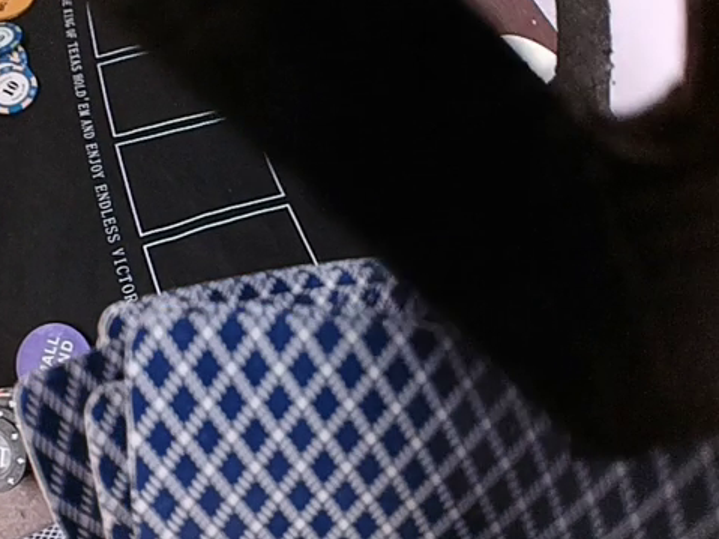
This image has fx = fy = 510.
Q: Find the depth of point x=54, y=111. Tell me briefly.
A: Somewhere near 29.2 centimeters.
Q: Report the depth value at point x=138, y=107. Tell me briefly.
A: 31.4 centimeters, roughly.
Q: Check whether the distance from the camera to point x=529, y=48 is below 27 centimeters. Write 1 for yes and 0 for no.
A: 0
Q: Distance of point x=590, y=65 from the lens? Answer in a sentence.
A: It's roughly 8.6 centimeters from the lens.
Q: Please tell me the depth of point x=225, y=138 as seen from the camera. Tell me briefly.
A: Somewhere near 32.6 centimeters.
Q: Distance of point x=30, y=167 from the lens? Tell me briefly.
A: Depth: 27.4 centimeters.
